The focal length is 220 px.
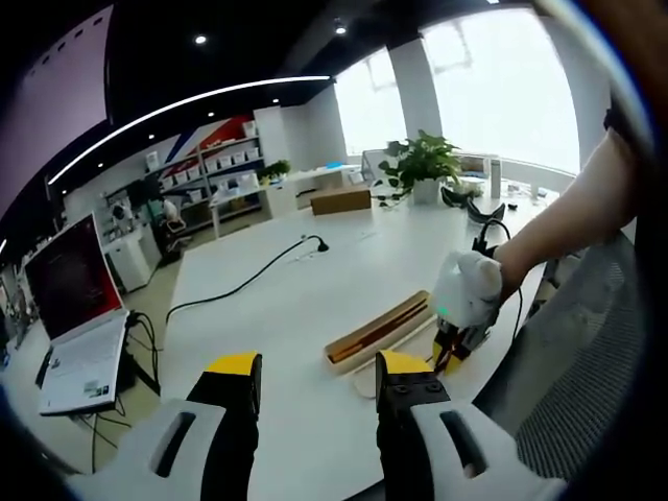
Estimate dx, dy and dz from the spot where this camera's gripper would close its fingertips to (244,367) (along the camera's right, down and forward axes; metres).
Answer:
(-0.037, 0.004, -0.035)

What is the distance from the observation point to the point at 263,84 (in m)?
3.704

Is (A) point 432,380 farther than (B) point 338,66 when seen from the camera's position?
No

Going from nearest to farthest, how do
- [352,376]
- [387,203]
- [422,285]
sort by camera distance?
[352,376]
[422,285]
[387,203]

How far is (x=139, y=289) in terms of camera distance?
103.96 inches

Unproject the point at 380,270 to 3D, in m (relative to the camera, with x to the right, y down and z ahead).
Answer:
(0.137, 0.045, 0.563)

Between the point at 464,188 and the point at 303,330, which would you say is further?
the point at 464,188

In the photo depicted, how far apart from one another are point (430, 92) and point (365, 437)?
352.9 cm

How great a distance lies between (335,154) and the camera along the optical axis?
5231 mm

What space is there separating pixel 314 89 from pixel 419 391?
6482mm

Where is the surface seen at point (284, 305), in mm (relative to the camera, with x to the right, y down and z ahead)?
(-102, 121, 503)

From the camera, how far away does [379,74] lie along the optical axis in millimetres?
2984

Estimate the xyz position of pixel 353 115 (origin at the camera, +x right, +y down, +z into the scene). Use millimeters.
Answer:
(558, -3022, 4129)

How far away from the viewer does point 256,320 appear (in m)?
0.465

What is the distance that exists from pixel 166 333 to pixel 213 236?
4.267m

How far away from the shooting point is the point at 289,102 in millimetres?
5338

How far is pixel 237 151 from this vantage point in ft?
16.621

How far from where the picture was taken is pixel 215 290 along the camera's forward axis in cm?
61.4

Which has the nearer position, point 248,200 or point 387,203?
point 387,203

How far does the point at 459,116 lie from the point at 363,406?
3.238 metres

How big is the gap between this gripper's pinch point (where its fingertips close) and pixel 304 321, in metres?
0.332

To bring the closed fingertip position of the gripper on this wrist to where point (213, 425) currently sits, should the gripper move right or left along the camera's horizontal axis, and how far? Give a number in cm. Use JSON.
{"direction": "left", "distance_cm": 3.4}

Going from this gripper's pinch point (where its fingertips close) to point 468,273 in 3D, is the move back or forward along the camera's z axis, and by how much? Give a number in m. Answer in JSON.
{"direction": "forward", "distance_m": 0.047}

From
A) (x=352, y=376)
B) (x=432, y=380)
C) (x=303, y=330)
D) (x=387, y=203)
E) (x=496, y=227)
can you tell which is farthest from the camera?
(x=387, y=203)

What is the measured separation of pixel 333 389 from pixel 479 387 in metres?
0.225

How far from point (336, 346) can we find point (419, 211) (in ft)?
2.590

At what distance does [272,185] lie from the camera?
3.014 meters
